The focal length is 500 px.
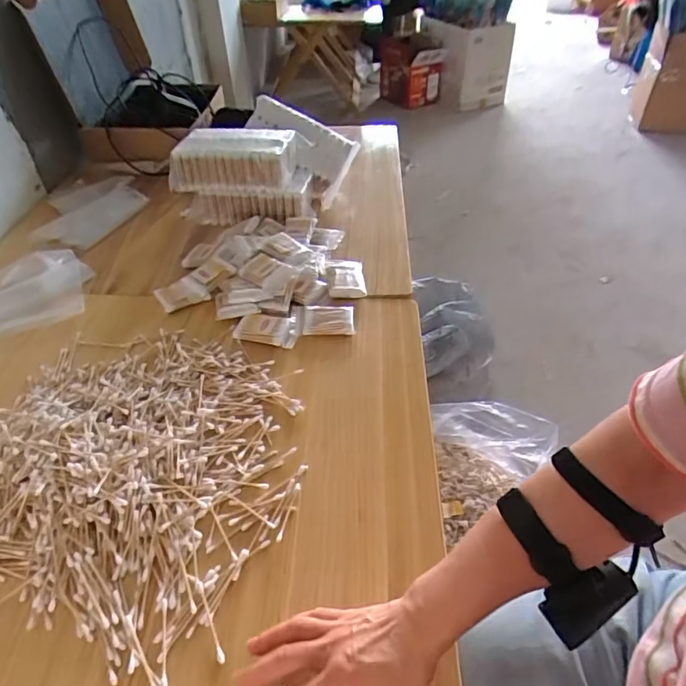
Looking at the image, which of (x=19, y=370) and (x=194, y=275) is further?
(x=194, y=275)

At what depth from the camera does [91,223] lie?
0.99 metres

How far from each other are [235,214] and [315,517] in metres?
0.69

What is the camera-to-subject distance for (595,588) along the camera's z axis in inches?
15.15

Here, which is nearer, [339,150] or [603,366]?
[339,150]

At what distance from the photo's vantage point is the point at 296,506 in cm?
56.6

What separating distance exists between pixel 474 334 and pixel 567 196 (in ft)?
3.94

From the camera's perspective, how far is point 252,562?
0.52m

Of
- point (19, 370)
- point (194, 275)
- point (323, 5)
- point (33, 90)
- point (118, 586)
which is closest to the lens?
point (118, 586)

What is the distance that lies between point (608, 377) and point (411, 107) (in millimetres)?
1859

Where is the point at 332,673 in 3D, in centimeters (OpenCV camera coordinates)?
(-0.8, 25.5, 38.7)

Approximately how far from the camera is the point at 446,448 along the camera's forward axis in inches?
46.53

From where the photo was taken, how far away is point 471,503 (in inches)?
39.52

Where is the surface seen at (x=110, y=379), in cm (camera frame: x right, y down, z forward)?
(-32.8, 5.1, 70.7)

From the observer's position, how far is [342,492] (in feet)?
1.93

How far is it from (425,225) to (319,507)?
5.474ft

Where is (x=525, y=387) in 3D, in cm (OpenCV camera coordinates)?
(49.9, 12.1, 136.4)

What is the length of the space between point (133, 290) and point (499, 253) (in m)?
1.23

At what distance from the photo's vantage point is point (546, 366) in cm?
143.6

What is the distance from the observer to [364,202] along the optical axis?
3.833 ft

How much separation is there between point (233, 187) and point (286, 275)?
0.850 feet

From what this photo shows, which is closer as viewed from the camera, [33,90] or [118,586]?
[118,586]

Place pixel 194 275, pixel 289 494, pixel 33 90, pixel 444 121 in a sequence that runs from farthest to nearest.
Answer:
pixel 444 121 → pixel 33 90 → pixel 194 275 → pixel 289 494
